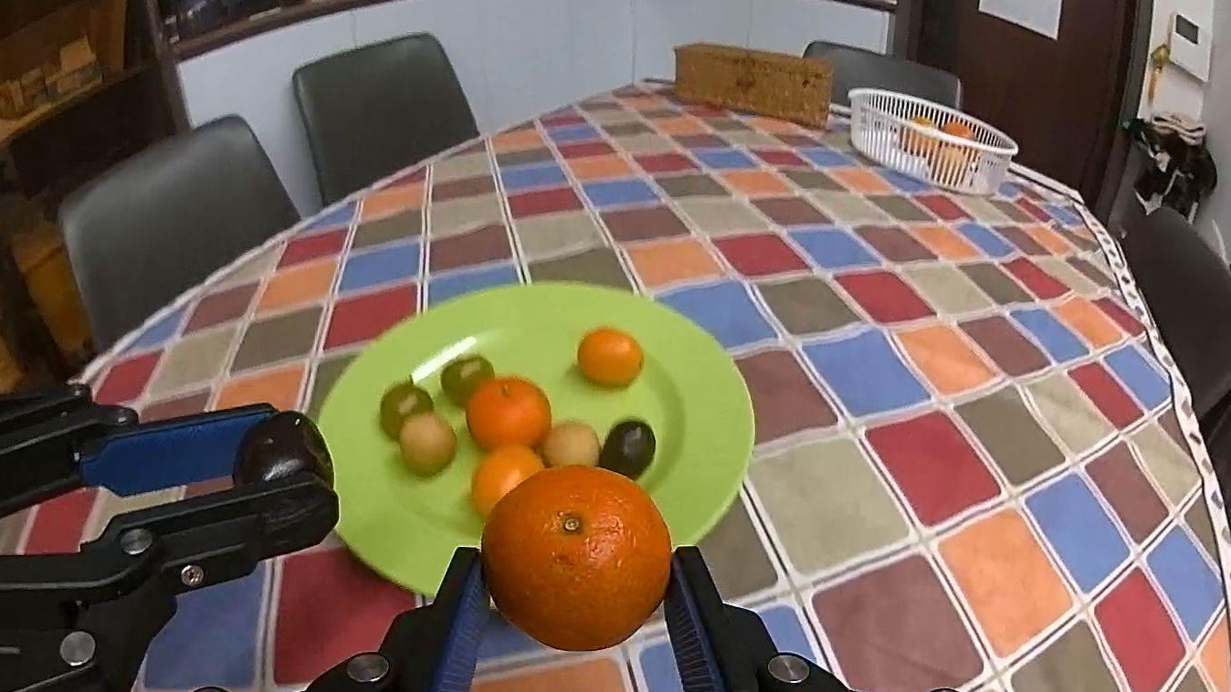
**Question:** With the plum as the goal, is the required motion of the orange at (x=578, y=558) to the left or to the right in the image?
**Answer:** Left

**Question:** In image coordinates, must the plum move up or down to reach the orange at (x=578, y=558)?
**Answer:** Down

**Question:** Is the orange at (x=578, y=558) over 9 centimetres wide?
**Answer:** No

